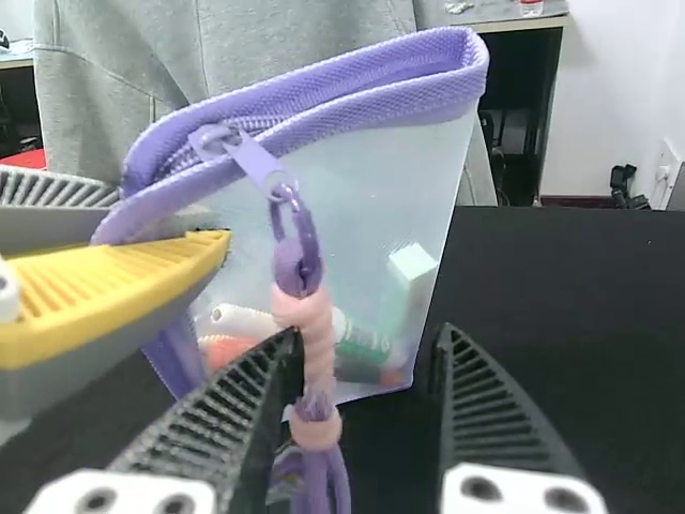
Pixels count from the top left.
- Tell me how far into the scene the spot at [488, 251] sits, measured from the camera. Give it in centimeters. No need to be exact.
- Depth: 39 cm.
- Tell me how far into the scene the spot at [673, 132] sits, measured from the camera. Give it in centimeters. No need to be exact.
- Depth: 133 cm.
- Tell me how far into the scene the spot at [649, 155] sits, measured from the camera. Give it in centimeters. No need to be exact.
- Depth: 151 cm.
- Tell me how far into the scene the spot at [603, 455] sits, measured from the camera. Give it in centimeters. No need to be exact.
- Depth: 24 cm.
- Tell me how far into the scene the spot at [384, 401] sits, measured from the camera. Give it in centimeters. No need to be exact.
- Depth: 29 cm.
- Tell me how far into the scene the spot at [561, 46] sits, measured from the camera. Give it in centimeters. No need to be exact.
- Depth: 153 cm.
